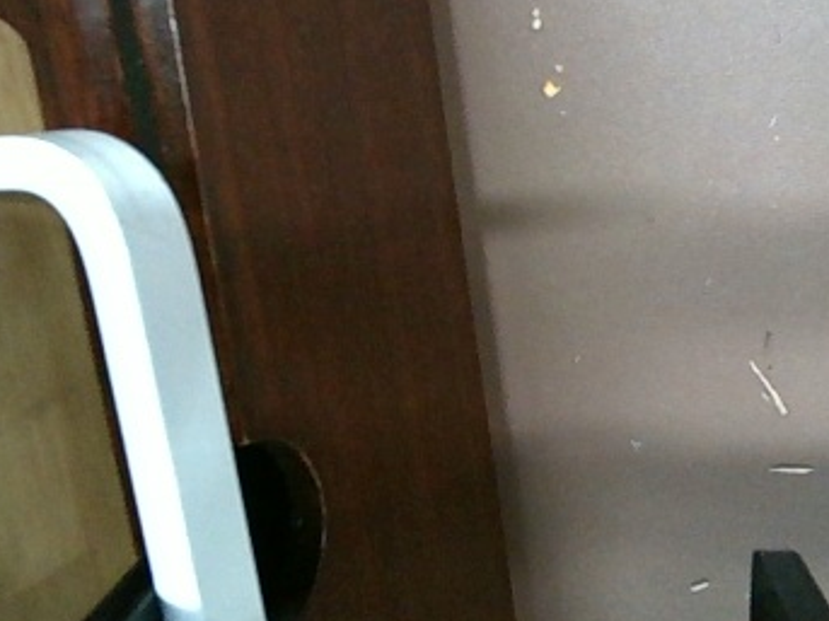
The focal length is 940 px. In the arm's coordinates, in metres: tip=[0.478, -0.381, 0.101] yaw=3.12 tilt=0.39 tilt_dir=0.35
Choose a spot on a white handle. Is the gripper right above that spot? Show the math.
White handle: pixel (119, 209)
Where the gripper would land: (641, 355)
Gap right in the picture ≈ -0.031 m
Gap up in the picture ≈ 0.072 m
Picture right, in the arm's axes = (cos(yaw), sin(yaw)) = (cos(3.12), sin(3.12)) = (-1.000, 0.022)
Picture up, in the arm's axes = (-sin(yaw), cos(yaw)) = (-0.022, -1.000)
Move = gap right × picture right + gap up × picture up = -0.031 × (-1.000, 0.022) + 0.072 × (-0.022, -1.000) = (0.029, -0.073) m
New position = tip + move = (0.478, -0.381) + (0.029, -0.073) = (0.507, -0.454) m
Distance to move = √(0.029² + (-0.073)²) = 0.079 m
Lined up (within 0.02 m)? 0.079 ≥ 0.02, so no
